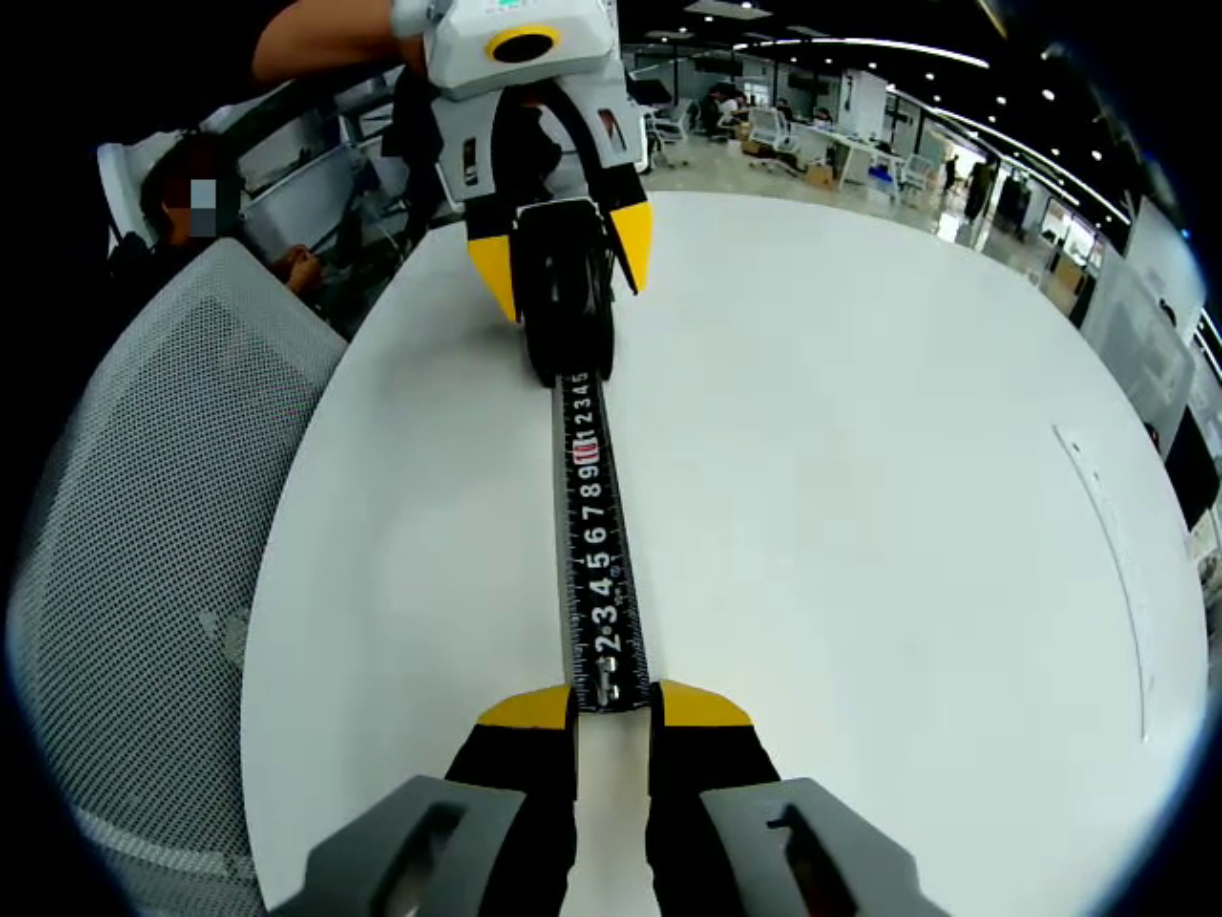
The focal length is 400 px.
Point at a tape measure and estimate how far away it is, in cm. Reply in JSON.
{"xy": [608, 669], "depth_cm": 11.6}
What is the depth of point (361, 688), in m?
0.126
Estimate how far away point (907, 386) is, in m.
0.192
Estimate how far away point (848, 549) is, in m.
0.146
